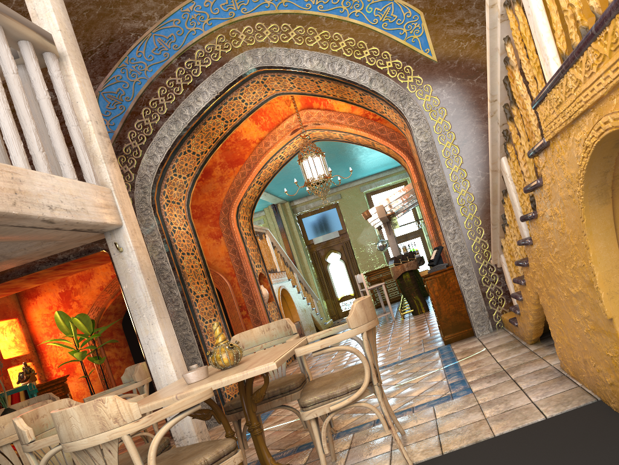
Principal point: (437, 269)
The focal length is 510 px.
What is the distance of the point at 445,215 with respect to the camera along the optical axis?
701 cm

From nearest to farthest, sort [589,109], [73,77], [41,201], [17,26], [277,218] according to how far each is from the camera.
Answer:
[589,109] < [41,201] < [17,26] < [73,77] < [277,218]

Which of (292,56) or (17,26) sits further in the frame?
(292,56)

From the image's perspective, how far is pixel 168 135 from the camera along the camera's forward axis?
6808 mm

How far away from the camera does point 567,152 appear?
2735 mm

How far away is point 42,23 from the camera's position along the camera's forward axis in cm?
475

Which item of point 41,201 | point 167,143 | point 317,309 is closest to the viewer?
point 41,201

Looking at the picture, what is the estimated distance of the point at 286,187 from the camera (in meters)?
15.3

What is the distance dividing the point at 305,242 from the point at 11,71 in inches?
553

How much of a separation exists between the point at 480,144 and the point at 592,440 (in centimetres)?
492

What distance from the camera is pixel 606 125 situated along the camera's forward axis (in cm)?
213

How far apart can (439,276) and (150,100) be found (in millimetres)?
4554

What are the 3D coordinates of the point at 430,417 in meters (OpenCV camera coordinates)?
(-0.01, 1.25, 4.35)

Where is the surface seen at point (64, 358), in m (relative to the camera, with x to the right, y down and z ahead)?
(-7.15, 1.73, 10.02)

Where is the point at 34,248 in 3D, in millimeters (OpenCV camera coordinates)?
(-3582, -187, 4619)

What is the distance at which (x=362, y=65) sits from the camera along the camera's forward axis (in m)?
6.90

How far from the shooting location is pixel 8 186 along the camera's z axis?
352cm

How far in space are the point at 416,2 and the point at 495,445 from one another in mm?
6041

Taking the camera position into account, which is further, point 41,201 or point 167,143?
point 167,143

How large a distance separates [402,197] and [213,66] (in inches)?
250

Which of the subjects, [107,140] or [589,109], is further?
[107,140]

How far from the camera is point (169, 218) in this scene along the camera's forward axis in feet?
23.7

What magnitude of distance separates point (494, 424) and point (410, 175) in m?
8.08
